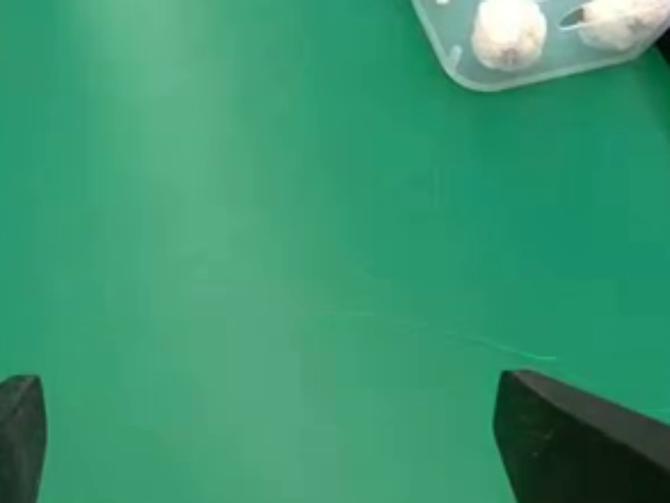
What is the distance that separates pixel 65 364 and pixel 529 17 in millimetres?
305

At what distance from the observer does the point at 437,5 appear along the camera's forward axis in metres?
0.461

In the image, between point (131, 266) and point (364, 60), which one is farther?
point (364, 60)

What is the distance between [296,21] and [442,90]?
0.321 ft

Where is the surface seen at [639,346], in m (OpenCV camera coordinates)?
(0.149, 0.048, 0.403)

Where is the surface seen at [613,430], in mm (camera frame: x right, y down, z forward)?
(30, 20, 88)

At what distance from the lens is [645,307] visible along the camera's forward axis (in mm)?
413

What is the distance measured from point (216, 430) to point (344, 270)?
10.8cm

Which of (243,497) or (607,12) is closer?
(243,497)

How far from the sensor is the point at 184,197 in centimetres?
40.2

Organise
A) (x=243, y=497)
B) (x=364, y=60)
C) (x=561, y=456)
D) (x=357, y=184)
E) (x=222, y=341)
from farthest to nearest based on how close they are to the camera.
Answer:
(x=364, y=60), (x=357, y=184), (x=222, y=341), (x=243, y=497), (x=561, y=456)

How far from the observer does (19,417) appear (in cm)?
8.7

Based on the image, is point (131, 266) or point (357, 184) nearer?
point (131, 266)

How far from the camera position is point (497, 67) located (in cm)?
44.1

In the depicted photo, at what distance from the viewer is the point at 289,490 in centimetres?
34.5

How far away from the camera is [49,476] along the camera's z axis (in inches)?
12.96

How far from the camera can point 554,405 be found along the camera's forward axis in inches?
3.80

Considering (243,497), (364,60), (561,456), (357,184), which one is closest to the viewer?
(561,456)

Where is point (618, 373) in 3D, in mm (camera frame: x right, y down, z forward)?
(137, 61, 395)

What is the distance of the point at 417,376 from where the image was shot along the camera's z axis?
37.9 cm

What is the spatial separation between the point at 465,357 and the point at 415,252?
61 millimetres

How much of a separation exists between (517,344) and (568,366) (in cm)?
2.6

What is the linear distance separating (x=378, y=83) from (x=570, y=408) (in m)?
0.376
